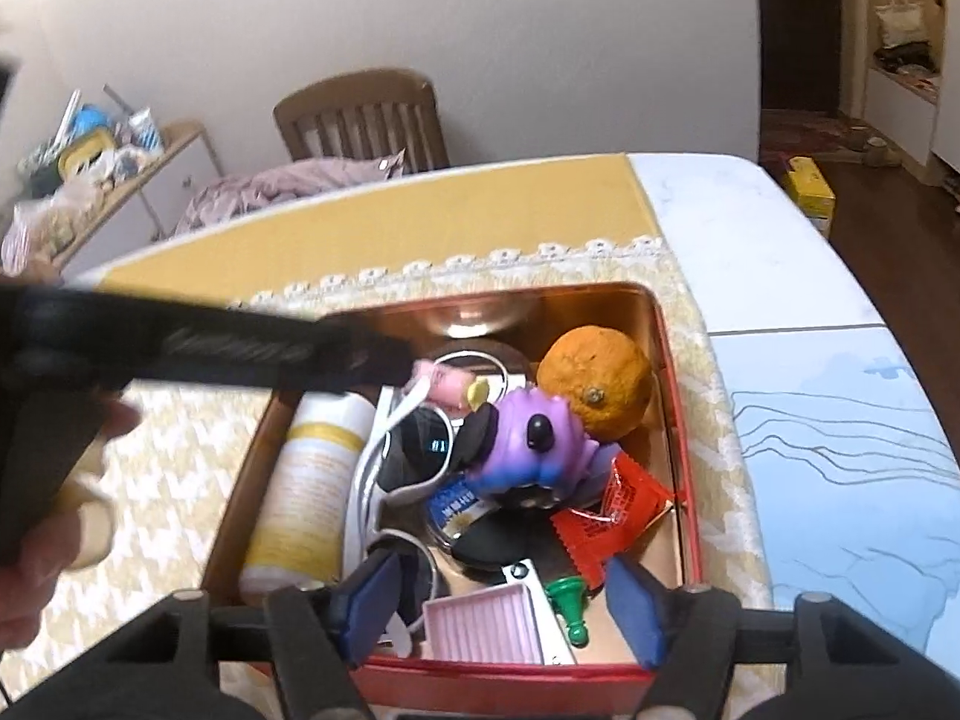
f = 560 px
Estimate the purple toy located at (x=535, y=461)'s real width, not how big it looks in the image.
40 millimetres
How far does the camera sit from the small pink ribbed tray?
207 millimetres
